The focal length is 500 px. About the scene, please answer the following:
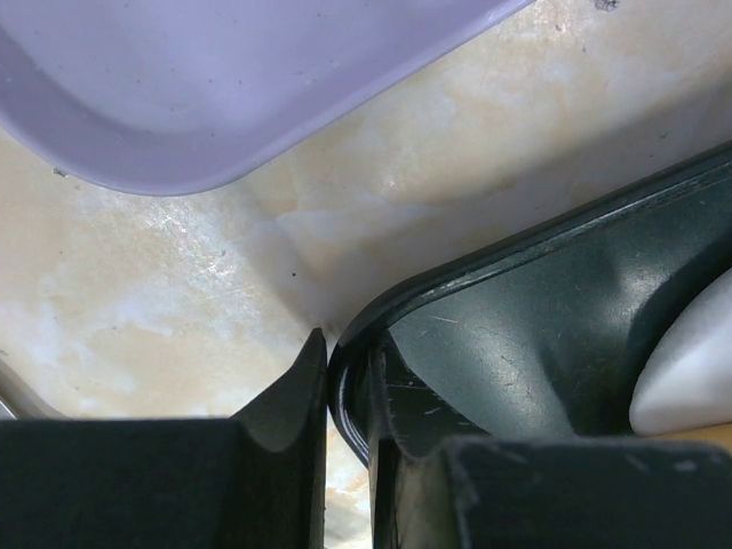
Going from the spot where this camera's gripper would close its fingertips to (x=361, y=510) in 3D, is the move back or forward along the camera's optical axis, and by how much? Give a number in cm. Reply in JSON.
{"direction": "forward", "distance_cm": 5.6}

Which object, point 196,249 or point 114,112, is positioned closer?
point 114,112

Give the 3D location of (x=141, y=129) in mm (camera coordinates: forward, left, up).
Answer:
(111, 52, 33)

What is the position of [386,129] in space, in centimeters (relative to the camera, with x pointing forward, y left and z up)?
(11.9, -0.5, 3.5)

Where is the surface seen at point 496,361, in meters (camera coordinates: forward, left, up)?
(0.165, -0.043, -0.029)

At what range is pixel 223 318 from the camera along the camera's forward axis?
14.3cm

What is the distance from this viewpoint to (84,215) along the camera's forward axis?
12.0 cm

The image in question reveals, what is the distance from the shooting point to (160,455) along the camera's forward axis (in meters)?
0.033

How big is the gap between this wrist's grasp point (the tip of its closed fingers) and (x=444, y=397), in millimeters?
44

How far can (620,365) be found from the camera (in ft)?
0.565

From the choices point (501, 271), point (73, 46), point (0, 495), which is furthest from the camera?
point (501, 271)

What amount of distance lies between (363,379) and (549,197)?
7.4cm

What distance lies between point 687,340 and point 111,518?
17.4cm

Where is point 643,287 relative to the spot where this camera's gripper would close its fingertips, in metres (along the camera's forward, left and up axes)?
(0.006, -0.090, 0.015)

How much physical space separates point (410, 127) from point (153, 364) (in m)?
0.103

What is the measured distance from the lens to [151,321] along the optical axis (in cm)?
14.0

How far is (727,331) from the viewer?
152 millimetres

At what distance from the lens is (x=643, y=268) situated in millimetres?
151

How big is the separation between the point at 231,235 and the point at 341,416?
0.066 metres

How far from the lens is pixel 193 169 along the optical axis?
0.376 feet

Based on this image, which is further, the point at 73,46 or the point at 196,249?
the point at 196,249

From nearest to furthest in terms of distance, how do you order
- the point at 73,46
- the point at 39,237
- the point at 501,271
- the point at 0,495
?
the point at 0,495 → the point at 73,46 → the point at 39,237 → the point at 501,271

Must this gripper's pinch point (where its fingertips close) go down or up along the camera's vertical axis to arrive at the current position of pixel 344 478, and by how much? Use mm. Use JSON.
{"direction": "down", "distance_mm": 60}

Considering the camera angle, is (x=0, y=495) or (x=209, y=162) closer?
(x=0, y=495)

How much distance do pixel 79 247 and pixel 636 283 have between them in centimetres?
16.0

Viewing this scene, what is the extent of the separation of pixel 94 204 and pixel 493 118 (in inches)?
3.94

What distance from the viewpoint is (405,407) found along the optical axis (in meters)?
0.092
